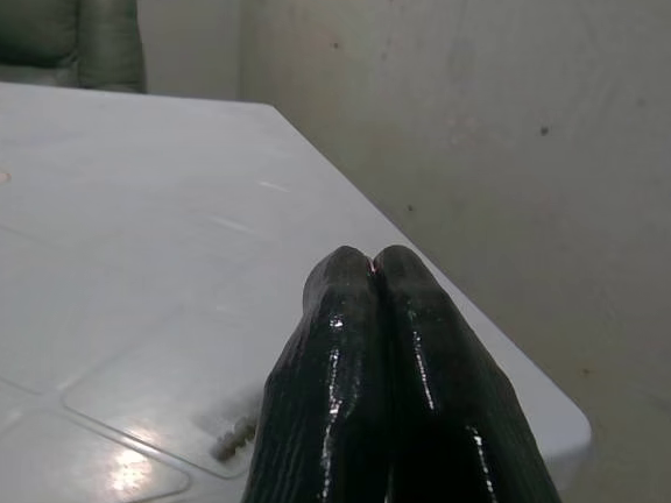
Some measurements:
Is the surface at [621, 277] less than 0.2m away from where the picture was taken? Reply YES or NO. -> NO.
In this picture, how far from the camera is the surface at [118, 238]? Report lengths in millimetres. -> ~382mm.
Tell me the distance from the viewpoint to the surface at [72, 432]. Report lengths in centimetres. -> ~22.6cm.
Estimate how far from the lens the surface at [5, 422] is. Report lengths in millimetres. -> ~226mm.
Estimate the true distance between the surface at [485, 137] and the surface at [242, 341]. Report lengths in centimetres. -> ~43.3cm.
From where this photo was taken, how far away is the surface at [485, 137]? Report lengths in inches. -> ~23.3in.
